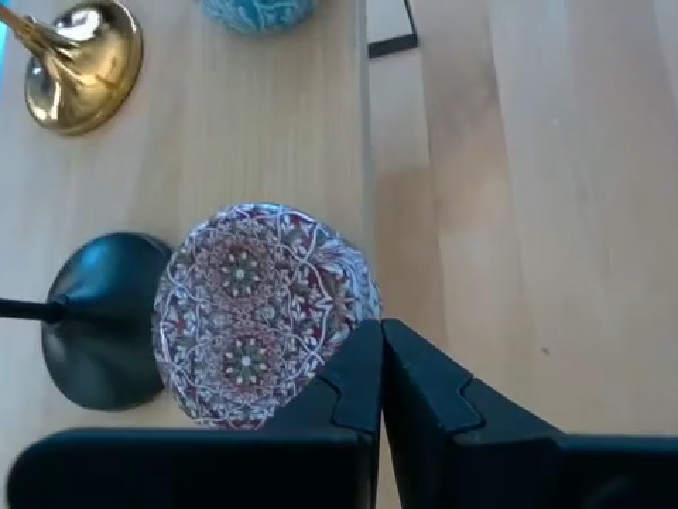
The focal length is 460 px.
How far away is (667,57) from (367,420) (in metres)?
0.317

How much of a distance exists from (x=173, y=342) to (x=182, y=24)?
0.483 ft

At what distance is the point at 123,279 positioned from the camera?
0.535ft

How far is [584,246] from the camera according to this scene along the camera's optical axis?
26.7 cm

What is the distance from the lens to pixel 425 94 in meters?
0.320

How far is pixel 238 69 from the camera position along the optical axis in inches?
7.32

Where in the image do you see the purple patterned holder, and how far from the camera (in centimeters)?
(260, 332), 12.4 centimeters

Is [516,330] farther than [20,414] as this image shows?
Yes

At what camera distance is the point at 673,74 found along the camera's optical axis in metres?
0.269

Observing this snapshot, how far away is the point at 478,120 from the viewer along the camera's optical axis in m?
0.303

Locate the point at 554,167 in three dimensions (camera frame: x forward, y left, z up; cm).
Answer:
(28.1, -13.2, 5.3)

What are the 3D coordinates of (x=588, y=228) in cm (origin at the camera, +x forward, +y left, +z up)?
(26.8, -14.6, 1.5)

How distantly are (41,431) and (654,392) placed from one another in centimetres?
29.4

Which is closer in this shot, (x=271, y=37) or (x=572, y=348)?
(x=271, y=37)

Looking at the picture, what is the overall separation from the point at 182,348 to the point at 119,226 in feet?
0.285

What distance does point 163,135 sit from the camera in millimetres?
192

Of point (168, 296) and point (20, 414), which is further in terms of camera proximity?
point (20, 414)

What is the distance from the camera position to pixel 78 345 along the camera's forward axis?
0.523 ft
